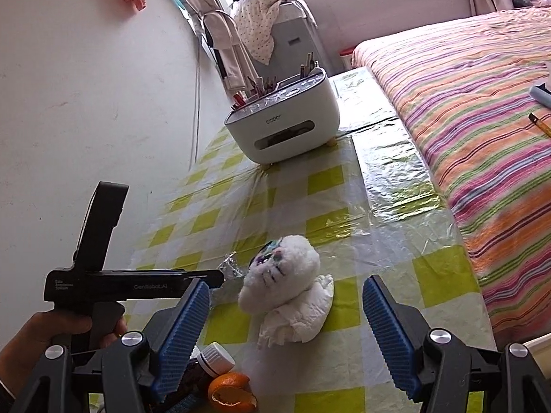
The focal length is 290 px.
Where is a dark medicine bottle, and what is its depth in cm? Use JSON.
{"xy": [204, 371], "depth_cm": 21.8}
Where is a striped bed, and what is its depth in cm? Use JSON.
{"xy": [520, 151], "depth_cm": 26.9}
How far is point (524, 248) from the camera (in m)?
0.220
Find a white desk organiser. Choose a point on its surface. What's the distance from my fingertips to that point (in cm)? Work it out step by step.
Where the fingertips would meet: pixel (288, 286), depth ~ 12.9 cm
White desk organiser: pixel (286, 118), depth ~ 46.9 cm
Ahead = object depth - fingertip depth = 46.9 - 12.9 = 34.0 cm
Right of the fingertips ~ 0.0 cm
Down from the fingertips ~ -18.5 cm
Straight-line distance = sqrt(ahead**2 + right**2 + down**2) = sqrt(34.0**2 + 0.0**2 + (-18.5)**2) = 38.7 cm
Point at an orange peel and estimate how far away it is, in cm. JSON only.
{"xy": [232, 392], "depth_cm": 19.9}
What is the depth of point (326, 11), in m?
2.138
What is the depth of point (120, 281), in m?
0.196
